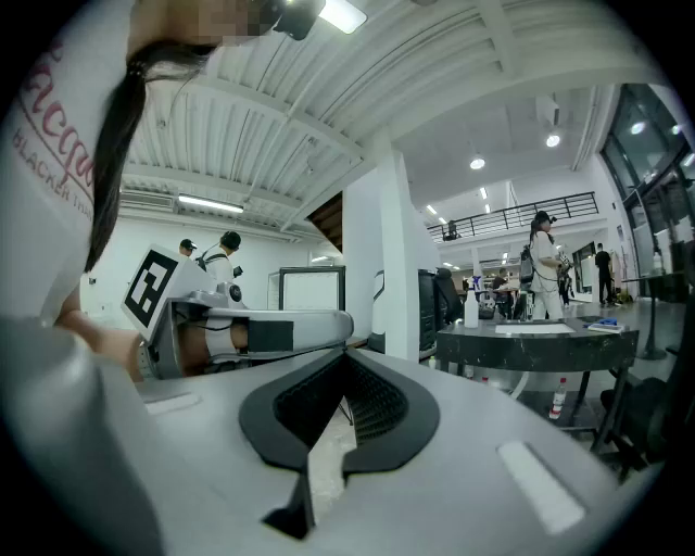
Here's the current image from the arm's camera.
Estimate how far from the lens the spray bottle located at 472,310 is. Measure in metres. Roughly is fine. Tell me briefly. The spray bottle located at 472,310 is at a depth of 0.8 meters.
Estimate how far from the lens point 279,226 is. Measure in metres. Roughly is fine. Tell me briefly. Point 279,226 is at a depth of 4.1 meters.
Estimate how far from the lens point 252,178 is. Measure in metres. Roughly is fine. Tell me briefly. Point 252,178 is at a depth of 2.2 meters.
Estimate how far from the lens point 379,343 is. Measure in metres. Roughly is fine. Tell me briefly. Point 379,343 is at a depth of 1.8 meters.
Estimate how far from the lens point 436,320 is. Measure in metres. Roughly is fine. Tell me briefly. Point 436,320 is at a depth of 1.9 meters.
Estimate how far from the lens point 446,200 is. Measure in metres. Roughly is fine. Tell me briefly. Point 446,200 is at a depth of 6.5 meters.
